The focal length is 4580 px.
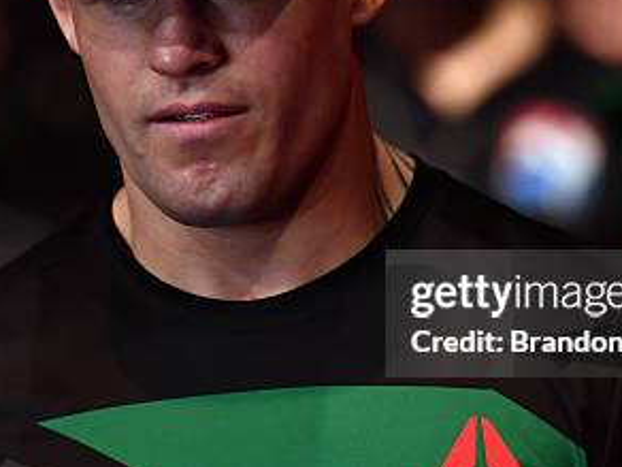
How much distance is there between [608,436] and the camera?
539 cm

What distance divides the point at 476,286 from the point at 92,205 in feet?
1.85

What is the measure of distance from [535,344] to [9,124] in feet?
14.9

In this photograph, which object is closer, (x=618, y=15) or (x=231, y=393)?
(x=231, y=393)

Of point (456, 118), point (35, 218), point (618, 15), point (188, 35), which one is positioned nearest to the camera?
point (188, 35)

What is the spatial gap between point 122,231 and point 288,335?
347 mm

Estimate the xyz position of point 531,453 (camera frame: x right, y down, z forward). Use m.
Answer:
(0.26, 0.26, 5.40)

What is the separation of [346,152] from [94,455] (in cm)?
48

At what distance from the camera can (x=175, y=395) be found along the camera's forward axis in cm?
555

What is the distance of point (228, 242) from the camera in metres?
5.55

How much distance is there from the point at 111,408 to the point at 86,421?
0.04 metres

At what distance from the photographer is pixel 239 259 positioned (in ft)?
18.3

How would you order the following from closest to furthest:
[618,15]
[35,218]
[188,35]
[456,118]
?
1. [188,35]
2. [35,218]
3. [456,118]
4. [618,15]

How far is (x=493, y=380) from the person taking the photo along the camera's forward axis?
5511 millimetres

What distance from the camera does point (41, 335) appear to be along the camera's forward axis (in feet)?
18.8

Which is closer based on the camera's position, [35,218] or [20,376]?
[20,376]

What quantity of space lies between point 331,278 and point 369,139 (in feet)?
0.65

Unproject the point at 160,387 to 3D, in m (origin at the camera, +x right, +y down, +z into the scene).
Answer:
(-0.18, 0.19, 5.57)

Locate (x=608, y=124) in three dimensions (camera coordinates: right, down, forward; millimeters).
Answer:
(610, -223, 9397)

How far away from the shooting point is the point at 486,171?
32.7ft

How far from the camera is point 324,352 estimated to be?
555 cm

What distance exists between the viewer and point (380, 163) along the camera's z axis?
225 inches
